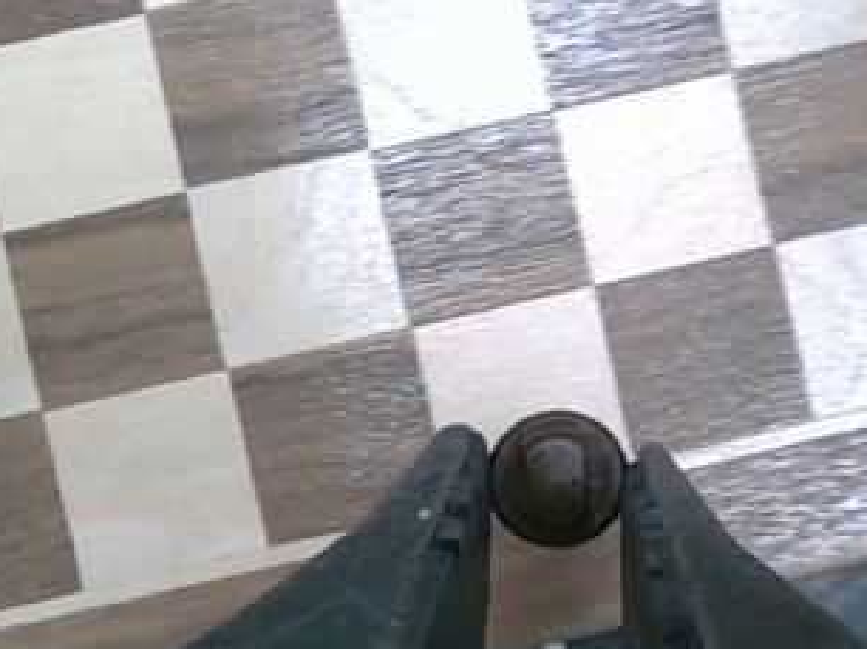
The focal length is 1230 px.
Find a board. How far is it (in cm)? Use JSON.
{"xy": [582, 80], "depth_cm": 20.2}
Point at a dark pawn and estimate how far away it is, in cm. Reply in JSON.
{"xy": [556, 452], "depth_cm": 14.0}
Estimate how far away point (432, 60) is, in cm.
20.1
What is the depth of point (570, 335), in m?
0.20
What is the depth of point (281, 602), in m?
0.09
